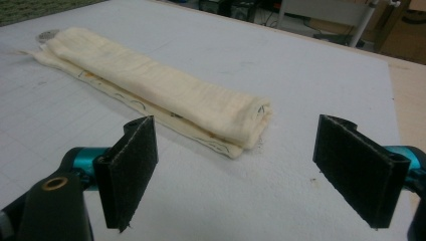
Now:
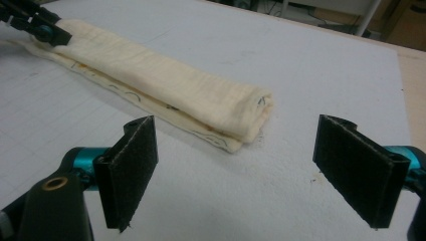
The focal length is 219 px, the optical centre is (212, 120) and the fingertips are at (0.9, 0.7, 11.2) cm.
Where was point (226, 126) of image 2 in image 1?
[228, 132]
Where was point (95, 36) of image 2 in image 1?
[102, 46]
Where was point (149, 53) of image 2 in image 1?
[153, 64]
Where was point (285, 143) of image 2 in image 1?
[284, 149]
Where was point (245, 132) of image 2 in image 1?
[246, 138]
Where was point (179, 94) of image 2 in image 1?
[183, 103]
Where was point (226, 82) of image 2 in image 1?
[227, 92]
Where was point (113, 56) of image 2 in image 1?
[120, 66]
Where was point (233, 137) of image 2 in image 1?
[234, 143]
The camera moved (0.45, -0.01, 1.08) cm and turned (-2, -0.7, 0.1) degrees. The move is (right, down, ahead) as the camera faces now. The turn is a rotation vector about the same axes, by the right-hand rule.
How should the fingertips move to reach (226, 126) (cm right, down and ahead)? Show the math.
Same point in image 1: (228, 132)
Lens distortion: small
With the camera's turn undone = (228, 132) rotated by (2, 0.7, -0.1) degrees = (231, 124)
Disparity in x = 231 - 226 = 5 px, too small to triangulate
Depth by eye ≈ 17.6 cm
Right of the camera = (x - centre x) × depth / focal length = (226 - 212) × 17.6 / 219 = 1.1 cm
Down from the camera = (y - centre y) × depth / focal length = (126 - 120) × 17.6 / 219 = 0.5 cm
Offset = (right, down, depth) - fingertips = (1.1, 0.5, 17.6) - (0.9, 0.7, 11.2) = (0.2, -0.2, 6.4) cm
Between the fingers? no
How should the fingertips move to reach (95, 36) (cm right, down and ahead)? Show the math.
Same point in image 1: (102, 46)
Lens distortion: small
With the camera's turn undone = (102, 46) rotated by (2, 0.7, -0.1) degrees = (104, 38)
Disparity in x = 104 - 95 = 9 px, too small to triangulate
Depth by eye ≈ 28.1 cm
Right of the camera = (x - centre x) × depth / focal length = (95 - 212) × 28.1 / 219 = -15.0 cm
Down from the camera = (y - centre y) × depth / focal length = (36 - 120) × 28.1 / 219 = -10.8 cm
Offset = (right, down, depth) - fingertips = (-15.0, -10.8, 28.1) - (0.9, 0.7, 11.2) = (-15.9, -11.5, 16.9) cm
Between the fingers? no
